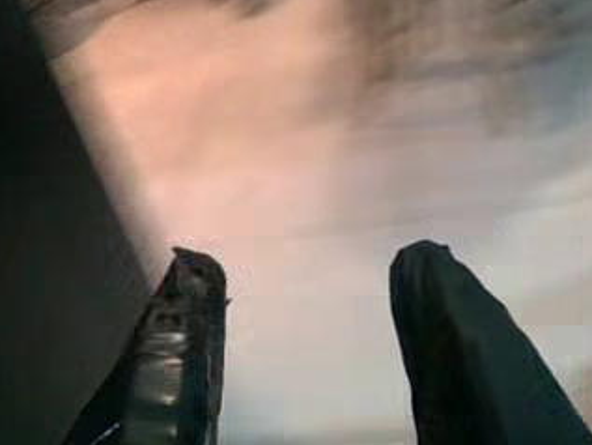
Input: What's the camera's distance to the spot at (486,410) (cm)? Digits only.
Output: 7.3
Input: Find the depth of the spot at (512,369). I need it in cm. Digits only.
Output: 7.6
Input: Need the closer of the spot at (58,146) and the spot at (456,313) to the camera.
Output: spot at (456,313)
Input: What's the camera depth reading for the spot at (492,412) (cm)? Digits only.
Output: 7.2
